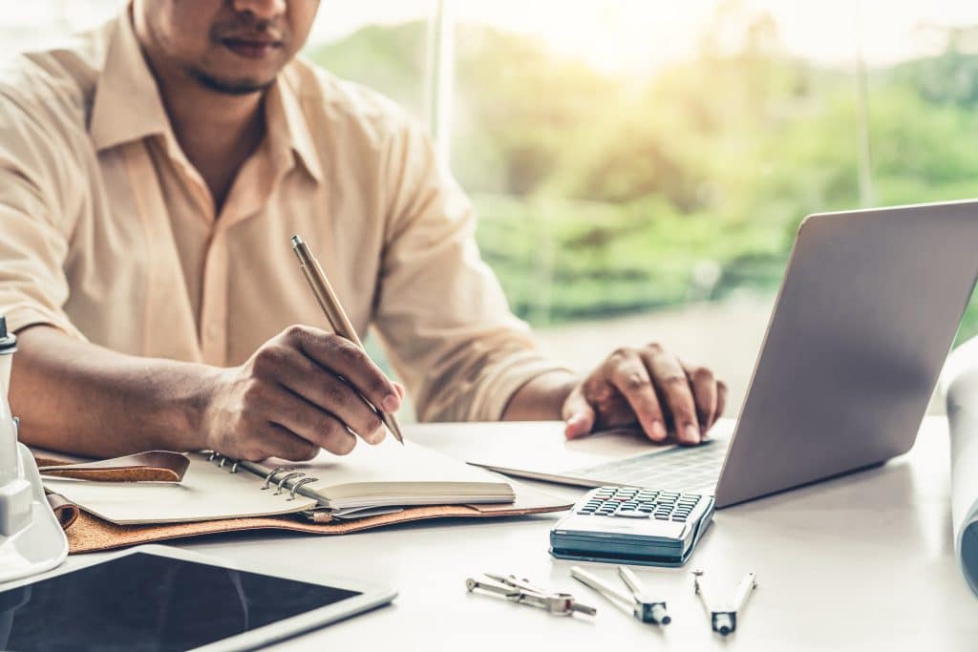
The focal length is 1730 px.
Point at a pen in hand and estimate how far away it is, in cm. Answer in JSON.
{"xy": [335, 313], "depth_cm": 101.1}
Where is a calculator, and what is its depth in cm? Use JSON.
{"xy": [634, 526], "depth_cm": 89.5}
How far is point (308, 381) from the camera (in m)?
1.001
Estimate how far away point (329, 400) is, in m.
0.995
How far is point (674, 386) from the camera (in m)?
1.200
